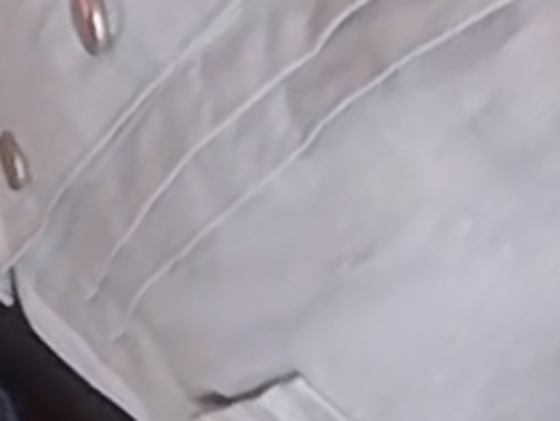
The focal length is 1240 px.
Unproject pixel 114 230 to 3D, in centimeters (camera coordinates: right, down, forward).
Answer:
(-3.5, 0.4, 26.2)

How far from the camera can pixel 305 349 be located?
0.765 feet

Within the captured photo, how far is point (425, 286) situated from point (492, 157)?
3.0cm

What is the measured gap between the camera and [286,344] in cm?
23.5

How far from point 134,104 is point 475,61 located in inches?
2.97

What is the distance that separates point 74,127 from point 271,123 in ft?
0.195

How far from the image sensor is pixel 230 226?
22.9 cm

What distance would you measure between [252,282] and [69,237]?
0.073m

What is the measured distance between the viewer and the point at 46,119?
10.42 inches

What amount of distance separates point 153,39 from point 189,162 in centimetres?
2.4

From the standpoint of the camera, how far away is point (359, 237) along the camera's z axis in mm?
213

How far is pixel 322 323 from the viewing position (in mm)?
227

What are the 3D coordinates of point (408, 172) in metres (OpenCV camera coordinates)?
(0.020, -0.006, 0.201)

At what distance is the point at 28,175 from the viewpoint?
0.957 feet

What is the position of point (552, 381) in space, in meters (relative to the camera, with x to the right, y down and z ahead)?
(0.043, 0.027, 0.210)

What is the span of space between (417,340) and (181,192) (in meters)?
0.051

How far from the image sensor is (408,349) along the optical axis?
0.221 m

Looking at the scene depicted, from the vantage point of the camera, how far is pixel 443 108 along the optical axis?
0.630ft
